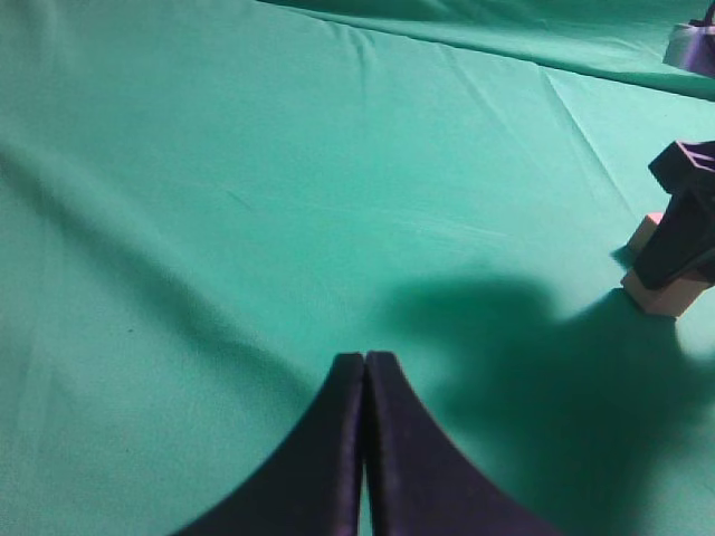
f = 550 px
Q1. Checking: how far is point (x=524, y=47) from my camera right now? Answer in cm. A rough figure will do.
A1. 63 cm

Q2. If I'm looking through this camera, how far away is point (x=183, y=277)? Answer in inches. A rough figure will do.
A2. 12 in

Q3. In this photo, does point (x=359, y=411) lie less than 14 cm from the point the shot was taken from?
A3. yes

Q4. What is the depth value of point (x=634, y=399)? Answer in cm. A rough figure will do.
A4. 29 cm

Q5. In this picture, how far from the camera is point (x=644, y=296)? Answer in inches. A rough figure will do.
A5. 13 in

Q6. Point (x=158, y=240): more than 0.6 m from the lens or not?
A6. no

